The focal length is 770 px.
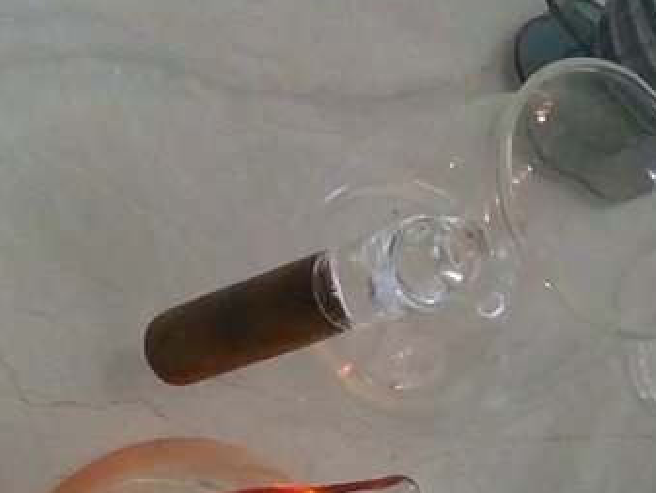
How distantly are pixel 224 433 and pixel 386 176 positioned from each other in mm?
119

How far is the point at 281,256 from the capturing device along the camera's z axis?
27.3cm

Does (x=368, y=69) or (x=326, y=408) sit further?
(x=368, y=69)

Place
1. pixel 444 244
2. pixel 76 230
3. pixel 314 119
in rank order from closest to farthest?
pixel 444 244 → pixel 76 230 → pixel 314 119

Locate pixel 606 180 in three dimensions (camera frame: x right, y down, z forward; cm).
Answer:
(12.3, -2.9, 34.1)

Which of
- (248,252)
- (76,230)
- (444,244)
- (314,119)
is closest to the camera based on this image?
(444,244)

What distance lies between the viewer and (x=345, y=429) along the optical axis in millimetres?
264

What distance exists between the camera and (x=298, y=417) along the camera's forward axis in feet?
0.844

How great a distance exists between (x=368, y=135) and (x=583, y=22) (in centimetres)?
10.2

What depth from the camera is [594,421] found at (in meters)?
0.312

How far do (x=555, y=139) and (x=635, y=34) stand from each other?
2.24 inches

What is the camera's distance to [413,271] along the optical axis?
0.563ft

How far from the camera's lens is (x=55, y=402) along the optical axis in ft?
0.741

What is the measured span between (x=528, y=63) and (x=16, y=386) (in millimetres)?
243

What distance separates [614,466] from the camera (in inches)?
12.19

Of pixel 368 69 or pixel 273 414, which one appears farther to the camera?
pixel 368 69

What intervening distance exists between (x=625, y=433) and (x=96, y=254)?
227 millimetres

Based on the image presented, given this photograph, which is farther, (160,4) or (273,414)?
(160,4)

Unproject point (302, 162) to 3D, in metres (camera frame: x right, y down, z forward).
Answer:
(-0.009, -0.030, 0.288)

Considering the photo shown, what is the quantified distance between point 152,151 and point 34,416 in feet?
0.315

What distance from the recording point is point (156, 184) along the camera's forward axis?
261 mm

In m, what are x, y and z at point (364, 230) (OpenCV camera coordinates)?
(0.014, -0.005, 0.291)

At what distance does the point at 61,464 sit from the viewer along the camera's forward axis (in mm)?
221
